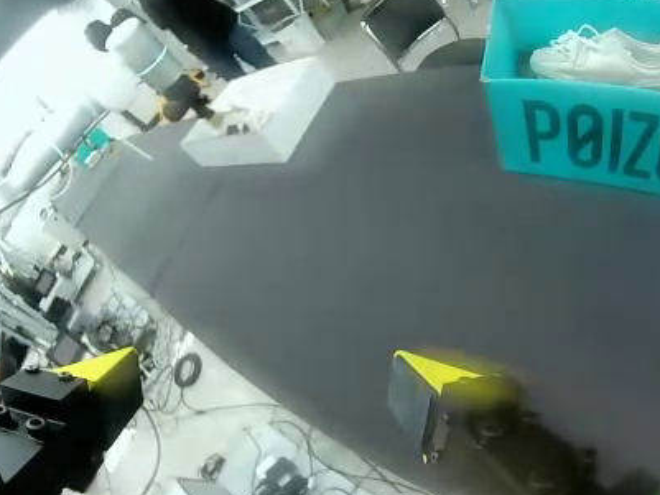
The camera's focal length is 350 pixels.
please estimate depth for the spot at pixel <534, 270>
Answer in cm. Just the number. 37
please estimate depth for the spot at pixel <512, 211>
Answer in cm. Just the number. 43
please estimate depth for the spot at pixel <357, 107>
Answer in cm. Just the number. 73
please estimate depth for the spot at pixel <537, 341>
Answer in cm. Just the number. 33
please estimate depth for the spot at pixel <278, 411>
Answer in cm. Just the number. 127
